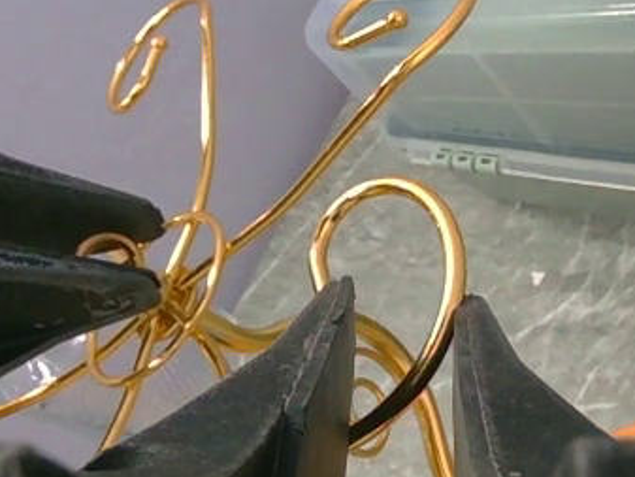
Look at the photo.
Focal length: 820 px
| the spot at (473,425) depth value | 8.5 centimetres |
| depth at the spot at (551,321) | 53.7 centimetres |
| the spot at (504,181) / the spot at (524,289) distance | 7.9 centimetres |
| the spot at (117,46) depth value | 73.3 centimetres |
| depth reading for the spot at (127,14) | 73.4 centimetres |
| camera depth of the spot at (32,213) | 23.0 centimetres |
